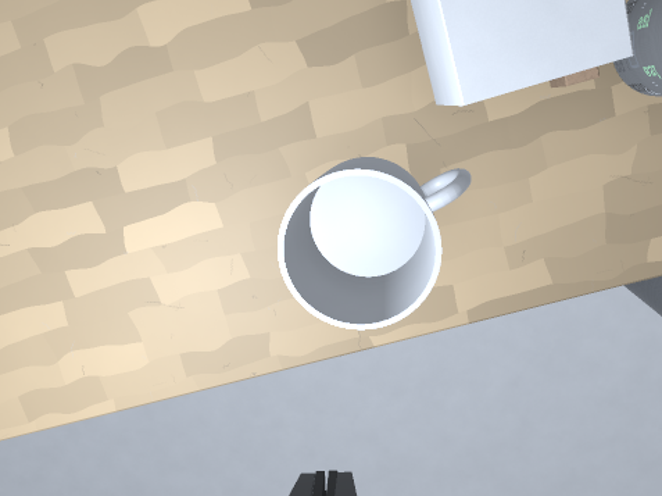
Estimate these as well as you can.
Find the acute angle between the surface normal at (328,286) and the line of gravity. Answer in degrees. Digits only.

89

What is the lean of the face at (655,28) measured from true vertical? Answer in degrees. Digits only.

0

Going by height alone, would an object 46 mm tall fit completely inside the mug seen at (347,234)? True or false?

True

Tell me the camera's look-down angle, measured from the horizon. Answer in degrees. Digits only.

76

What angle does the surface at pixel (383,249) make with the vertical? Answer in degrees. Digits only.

90

